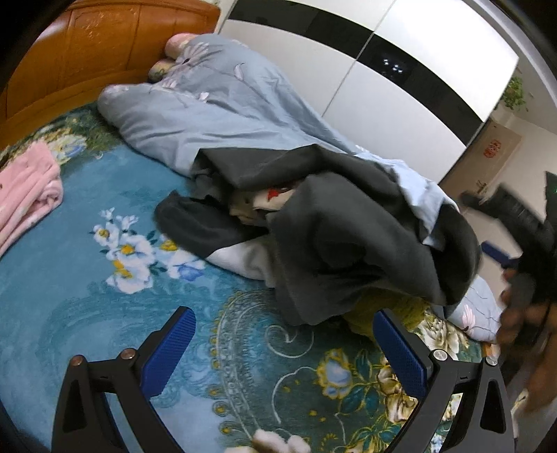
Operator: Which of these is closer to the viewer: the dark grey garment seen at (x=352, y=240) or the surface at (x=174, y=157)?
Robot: Of the dark grey garment seen at (x=352, y=240) and the surface at (x=174, y=157), the lower depth value goes to the dark grey garment seen at (x=352, y=240).
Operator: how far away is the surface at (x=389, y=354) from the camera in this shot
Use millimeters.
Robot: Measured from the camera, the surface at (x=389, y=354) is 87 mm away.
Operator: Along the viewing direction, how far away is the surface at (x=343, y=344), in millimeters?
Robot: The camera sees the surface at (x=343, y=344) at a depth of 335 mm.
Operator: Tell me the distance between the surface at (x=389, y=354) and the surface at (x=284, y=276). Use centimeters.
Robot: The vector from the surface at (x=389, y=354) to the surface at (x=284, y=276) has a length of 22 cm.
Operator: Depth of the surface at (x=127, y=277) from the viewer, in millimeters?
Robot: The range from the camera to the surface at (x=127, y=277) is 263 mm.
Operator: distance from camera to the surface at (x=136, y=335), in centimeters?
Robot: The camera is separated from the surface at (x=136, y=335) by 22 cm.
